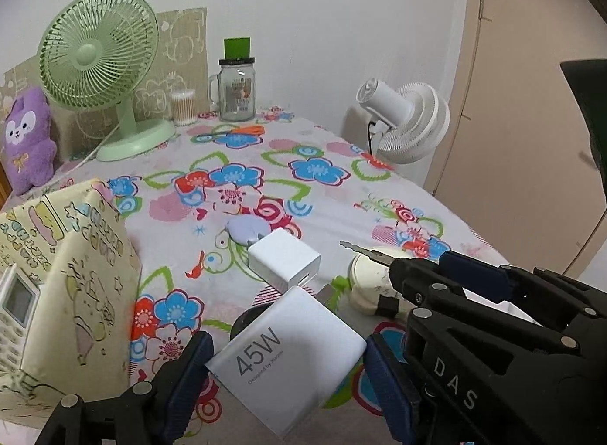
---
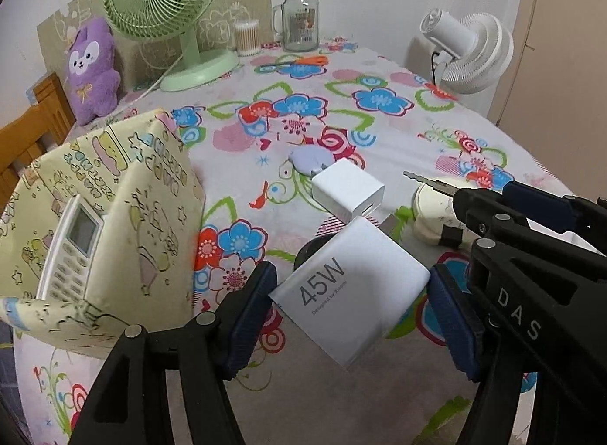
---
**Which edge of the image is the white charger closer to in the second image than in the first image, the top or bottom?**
top

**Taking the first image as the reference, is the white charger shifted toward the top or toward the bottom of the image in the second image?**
toward the top

